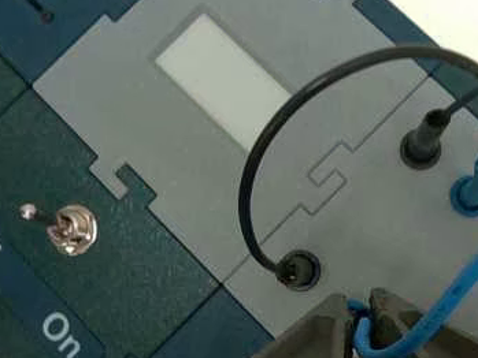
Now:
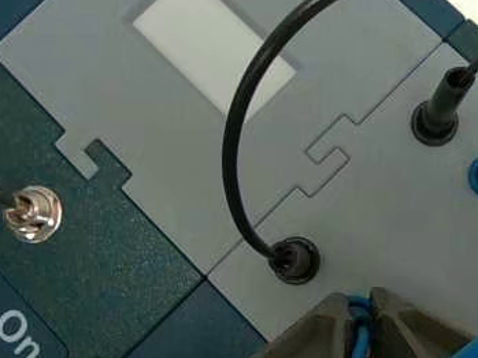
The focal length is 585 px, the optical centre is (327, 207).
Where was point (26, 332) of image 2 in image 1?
[68, 332]
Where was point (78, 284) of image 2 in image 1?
[112, 291]
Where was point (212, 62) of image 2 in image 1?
[225, 94]
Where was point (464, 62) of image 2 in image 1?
[446, 96]
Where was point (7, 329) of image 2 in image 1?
[52, 330]
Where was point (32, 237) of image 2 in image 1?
[71, 250]
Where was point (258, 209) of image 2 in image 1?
[265, 227]
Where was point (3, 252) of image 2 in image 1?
[46, 263]
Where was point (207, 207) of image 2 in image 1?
[222, 223]
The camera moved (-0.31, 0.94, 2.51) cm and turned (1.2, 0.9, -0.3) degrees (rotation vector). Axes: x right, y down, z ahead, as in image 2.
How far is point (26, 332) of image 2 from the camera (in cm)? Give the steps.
Match in image 1: (68, 332)
Lens distortion: small
With the camera's turn undone = (68, 332) rotated by (-1.2, -0.9, 0.3) degrees = (55, 344)
Parallax in x = 55 - 26 = 29 px
Pixels from centre = 55 - 327 = -272 px
Depth = (focal length × move right - pixels from centre × move ahead) / parallax = (585 × (-0.31) - (-272) × 2.51) / 29 = (-181.35 - (-682.72)) / 29 = 501.37 / 29 = 17.3 cm
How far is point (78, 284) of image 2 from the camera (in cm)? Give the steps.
Match in image 1: (112, 291)
Lens distortion: small
With the camera's turn undone = (112, 291) rotated by (-1.2, -0.9, 0.3) degrees = (100, 303)
Parallax in x = 100 - 78 = 22 px
Pixels from centre = 100 - 327 = -227 px
Depth = (focal length × move right - pixels from centre × move ahead) / parallax = (585 × (-0.31) - (-227) × 2.51) / 22 = (-181.35 - (-569.77)) / 22 = 388.42 / 22 = 17.7 cm
